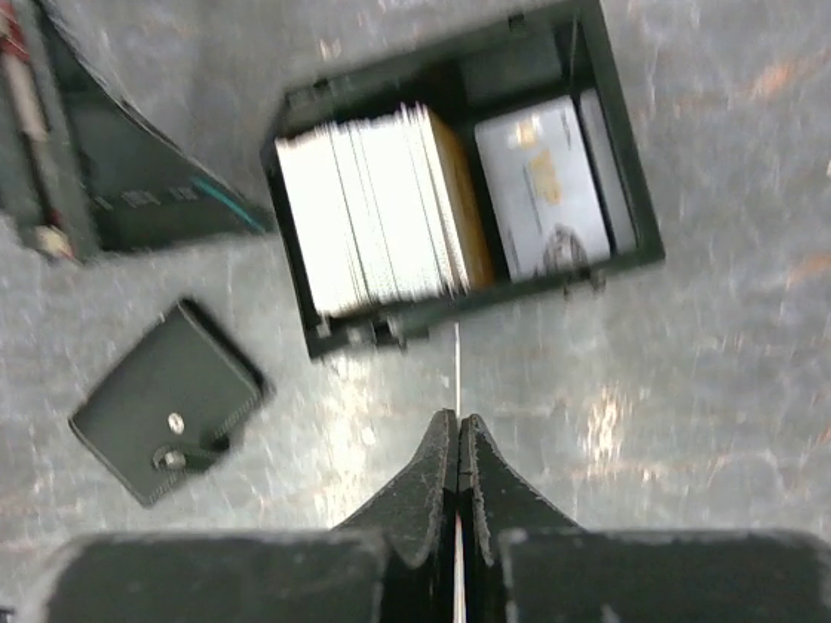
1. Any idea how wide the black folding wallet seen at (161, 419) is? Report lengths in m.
Approx. 0.106 m.
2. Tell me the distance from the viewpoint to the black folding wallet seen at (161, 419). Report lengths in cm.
Approx. 34.3 cm.
